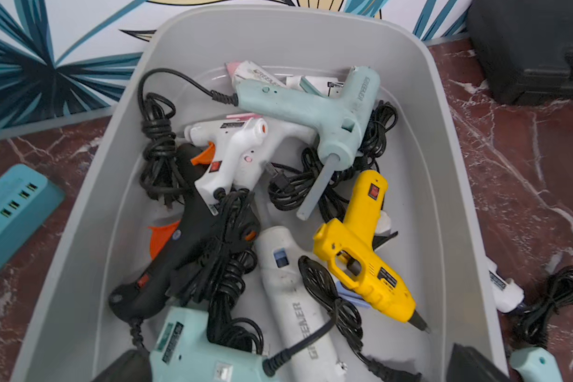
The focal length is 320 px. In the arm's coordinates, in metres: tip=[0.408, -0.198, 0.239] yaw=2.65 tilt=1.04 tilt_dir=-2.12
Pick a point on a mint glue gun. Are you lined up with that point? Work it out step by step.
Mint glue gun: pixel (194, 366)
Spot straight below the gripper: (281, 381)
Gap right in the picture ≈ -0.062 m
Gap up in the picture ≈ 0.009 m
Picture right, in the arm's axes = (cos(yaw), sin(yaw)) = (cos(2.65), sin(2.65)) = (-0.882, 0.472)
Picture up, in the arm's axes = (-sin(yaw), cos(yaw)) = (-0.472, -0.882)
Move = gap right × picture right + gap up × picture up = -0.062 × (-0.882, 0.472) + 0.009 × (-0.472, -0.882) = (0.050, -0.037) m
Goal = tip + move = (0.408, -0.198) + (0.050, -0.037) = (0.458, -0.235) m
Distance to move = √(0.050² + (-0.037)²) = 0.062 m
Lined up (within 0.02 m)? 0.062 ≥ 0.02, so no
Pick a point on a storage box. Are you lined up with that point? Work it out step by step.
Storage box: pixel (297, 40)
Spot straight below the gripper: (281, 381)
Gap right in the picture ≈ 0.013 m
Gap up in the picture ≈ 0.363 m
Picture right, in the arm's axes = (cos(yaw), sin(yaw)) = (cos(2.65), sin(2.65)) = (-0.882, 0.472)
Picture up, in the arm's axes = (-sin(yaw), cos(yaw)) = (-0.472, -0.882)
Move = gap right × picture right + gap up × picture up = 0.013 × (-0.882, 0.472) + 0.363 × (-0.472, -0.882) = (-0.183, -0.314) m
Goal = tip + move = (0.408, -0.198) + (-0.183, -0.314) = (0.225, -0.512) m
Distance to move = √((-0.183)² + (-0.314)²) = 0.363 m
Lined up (within 0.02 m)? 0.363 ≥ 0.02, so no
